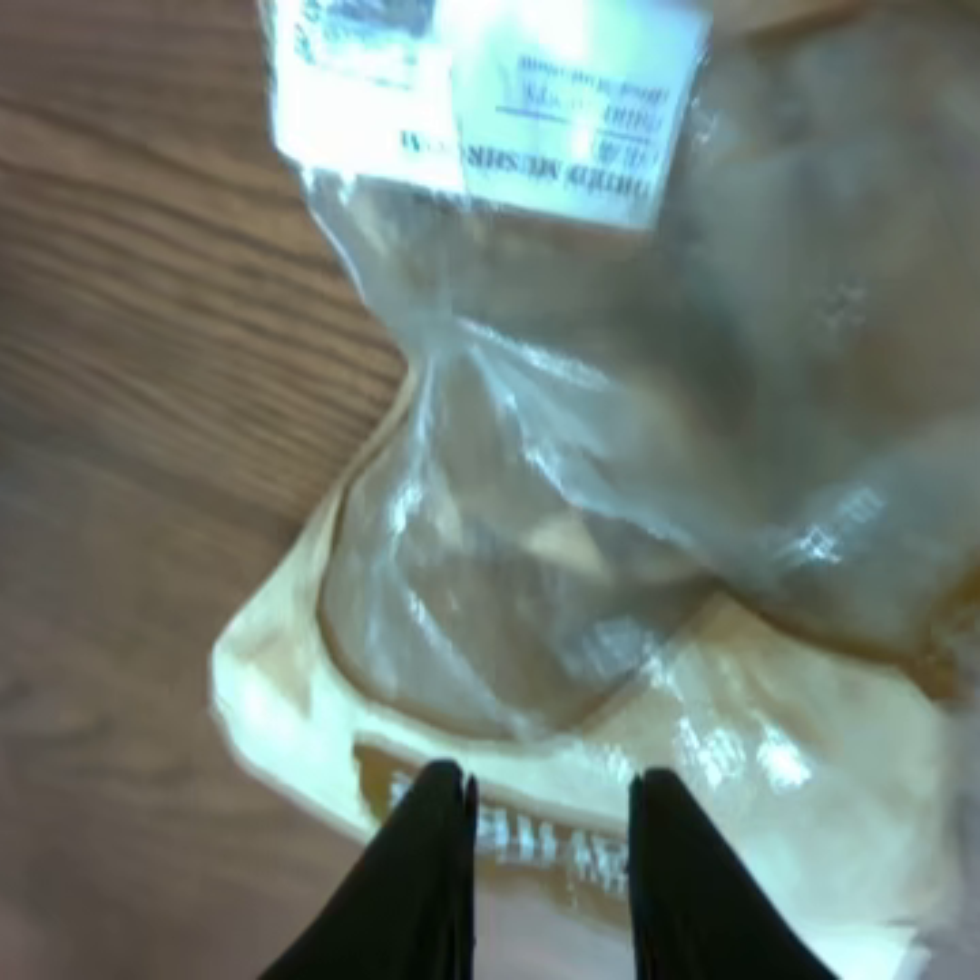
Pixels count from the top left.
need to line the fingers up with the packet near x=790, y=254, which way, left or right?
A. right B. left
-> A. right
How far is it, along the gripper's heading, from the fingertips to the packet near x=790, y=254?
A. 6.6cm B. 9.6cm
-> A. 6.6cm
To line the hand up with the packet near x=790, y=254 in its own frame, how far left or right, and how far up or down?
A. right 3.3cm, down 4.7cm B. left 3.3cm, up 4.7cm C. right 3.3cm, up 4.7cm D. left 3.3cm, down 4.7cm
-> C. right 3.3cm, up 4.7cm
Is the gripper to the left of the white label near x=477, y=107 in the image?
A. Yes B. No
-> B. No
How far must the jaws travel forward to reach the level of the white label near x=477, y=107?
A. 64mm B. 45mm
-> B. 45mm
